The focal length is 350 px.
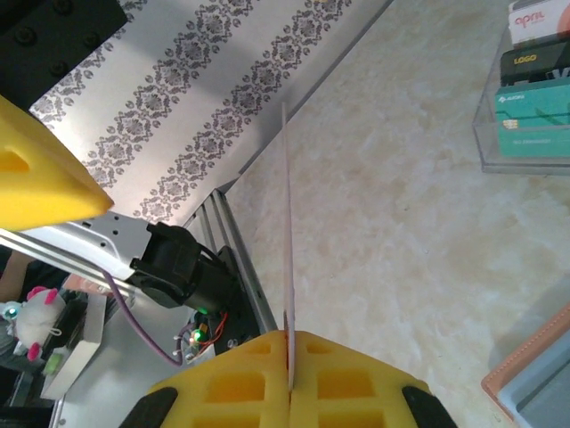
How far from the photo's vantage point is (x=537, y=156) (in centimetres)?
28.1

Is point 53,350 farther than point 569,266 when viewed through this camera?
Yes

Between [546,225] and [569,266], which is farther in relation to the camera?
[546,225]

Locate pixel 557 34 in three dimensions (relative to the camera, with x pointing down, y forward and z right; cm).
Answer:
(-14.1, 26.8, 21.0)

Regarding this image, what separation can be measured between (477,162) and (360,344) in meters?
0.203

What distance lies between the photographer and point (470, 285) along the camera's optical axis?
275 mm

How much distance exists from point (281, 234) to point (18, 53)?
0.397m

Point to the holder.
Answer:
[534, 379]

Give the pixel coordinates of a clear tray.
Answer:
(499, 134)

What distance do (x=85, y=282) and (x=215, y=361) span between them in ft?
2.713

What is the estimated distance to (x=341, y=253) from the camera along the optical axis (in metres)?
0.394

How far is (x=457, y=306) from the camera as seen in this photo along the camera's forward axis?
0.275m

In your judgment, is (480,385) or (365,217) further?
(365,217)

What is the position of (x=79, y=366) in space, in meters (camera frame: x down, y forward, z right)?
(0.315, 0.736, -0.437)

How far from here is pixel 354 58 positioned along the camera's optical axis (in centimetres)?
62.1

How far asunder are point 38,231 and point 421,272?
0.376m

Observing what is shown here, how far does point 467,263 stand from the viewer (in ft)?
0.942

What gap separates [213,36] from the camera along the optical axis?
626mm

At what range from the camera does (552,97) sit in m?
0.255
